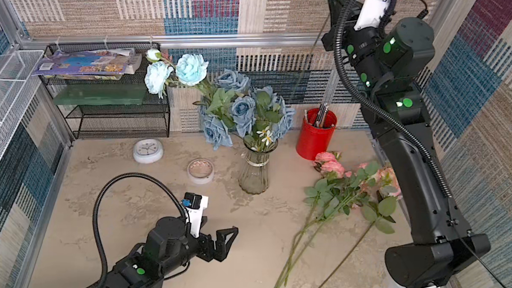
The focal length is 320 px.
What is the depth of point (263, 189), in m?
1.042
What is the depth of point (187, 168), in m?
1.099
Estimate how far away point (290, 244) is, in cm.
94.6
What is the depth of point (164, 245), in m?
0.594
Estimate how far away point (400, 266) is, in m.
0.522
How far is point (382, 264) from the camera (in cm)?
90.7
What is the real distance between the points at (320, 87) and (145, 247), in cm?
83.6
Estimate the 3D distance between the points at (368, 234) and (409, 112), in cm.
55.9
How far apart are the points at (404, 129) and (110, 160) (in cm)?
93.5
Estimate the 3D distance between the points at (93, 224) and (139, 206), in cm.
38.9
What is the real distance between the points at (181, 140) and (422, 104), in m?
0.834
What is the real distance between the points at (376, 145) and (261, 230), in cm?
59.1
